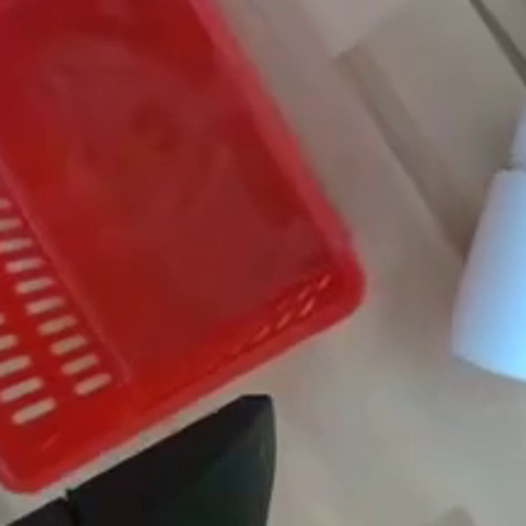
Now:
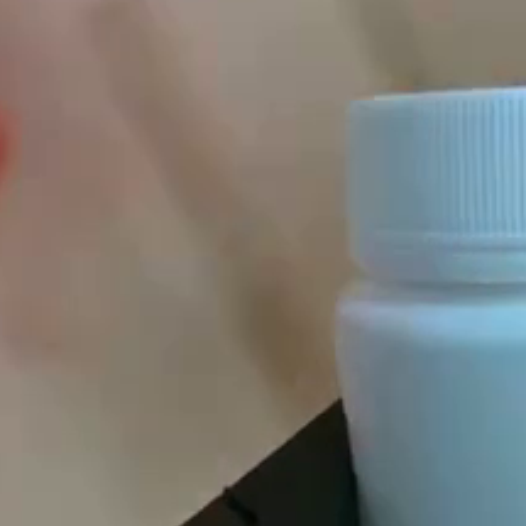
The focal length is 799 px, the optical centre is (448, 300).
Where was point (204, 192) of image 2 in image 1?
[415, 152]
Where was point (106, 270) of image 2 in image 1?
[366, 206]
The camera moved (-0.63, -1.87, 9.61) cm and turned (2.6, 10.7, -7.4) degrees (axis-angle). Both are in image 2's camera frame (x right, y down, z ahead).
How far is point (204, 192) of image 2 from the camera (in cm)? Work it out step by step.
In image 1: (415, 152)
Lens distortion: small
With the camera's turn undone = (415, 152) rotated by (-2.6, -10.7, 7.4) degrees = (281, 173)
Parallax in x = 281 - 204 = 77 px
Pixels from centre = 281 - 448 = -167 px
Depth = (focal length * move right - pixels from centre * move ahead) / parallax = (799 * (-0.63) - (-167) * 9.61) / 77 = (-503.37 - (-1604.87)) / 77 = 1101.5 / 77 = 14.3 cm
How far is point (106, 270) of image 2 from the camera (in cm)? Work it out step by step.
In image 1: (366, 206)
Lens distortion: small
With the camera's turn undone = (366, 206) rotated by (-2.6, -10.7, 7.4) degrees = (223, 220)
Parallax in x = 223 - 106 = 117 px
Pixels from centre = 223 - 448 = -225 px
Depth = (focal length * move right - pixels from centre * move ahead) / parallax = (799 * (-0.63) - (-225) * 9.61) / 117 = (-503.37 - (-2162.25)) / 117 = 1658.88 / 117 = 14.2 cm
